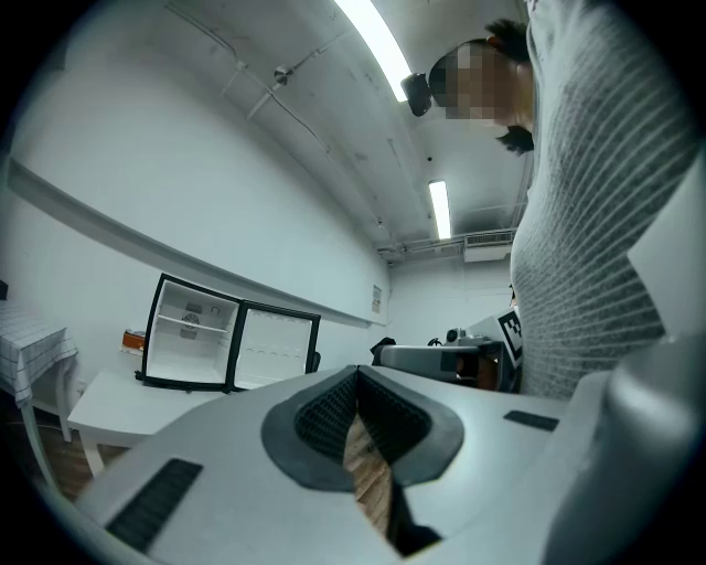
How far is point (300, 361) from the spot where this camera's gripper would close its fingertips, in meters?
0.842

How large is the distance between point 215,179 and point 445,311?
436.0 cm

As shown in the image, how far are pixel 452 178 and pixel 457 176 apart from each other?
0.081m

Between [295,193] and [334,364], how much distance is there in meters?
2.477

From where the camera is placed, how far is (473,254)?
3187mm

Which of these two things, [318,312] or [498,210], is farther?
[498,210]

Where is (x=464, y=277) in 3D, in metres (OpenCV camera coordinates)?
(2.550, -0.116, 3.531)

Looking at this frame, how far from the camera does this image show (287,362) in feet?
2.544

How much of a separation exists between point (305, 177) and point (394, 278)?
10.586ft

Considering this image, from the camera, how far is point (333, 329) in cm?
247.2

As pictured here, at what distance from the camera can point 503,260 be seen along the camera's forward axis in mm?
3178

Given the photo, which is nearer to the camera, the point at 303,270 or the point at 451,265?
the point at 303,270

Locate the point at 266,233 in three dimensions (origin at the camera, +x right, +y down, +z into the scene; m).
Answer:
(-0.921, -0.503, 1.552)

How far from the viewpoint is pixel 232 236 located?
1.244 meters

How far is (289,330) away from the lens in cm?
82.9

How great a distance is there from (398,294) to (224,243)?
3.784 metres

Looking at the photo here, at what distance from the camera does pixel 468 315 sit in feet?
10.612

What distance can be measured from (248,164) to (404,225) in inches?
114.45

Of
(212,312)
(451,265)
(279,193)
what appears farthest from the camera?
(451,265)

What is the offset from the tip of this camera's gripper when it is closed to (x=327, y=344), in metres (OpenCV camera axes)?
(-0.432, 0.848, 2.193)

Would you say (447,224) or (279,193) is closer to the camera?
(279,193)

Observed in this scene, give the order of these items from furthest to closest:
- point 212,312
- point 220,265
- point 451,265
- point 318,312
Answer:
point 451,265
point 318,312
point 220,265
point 212,312

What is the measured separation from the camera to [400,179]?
237.7cm

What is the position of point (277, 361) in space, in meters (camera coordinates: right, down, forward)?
(-0.401, 0.401, 0.755)

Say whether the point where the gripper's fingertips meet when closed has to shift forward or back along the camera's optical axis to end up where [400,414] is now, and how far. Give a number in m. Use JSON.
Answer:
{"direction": "back", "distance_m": 0.043}

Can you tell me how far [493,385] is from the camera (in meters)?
0.128

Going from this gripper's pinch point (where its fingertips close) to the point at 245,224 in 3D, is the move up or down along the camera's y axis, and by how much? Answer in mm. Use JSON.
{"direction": "up", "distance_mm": 598}
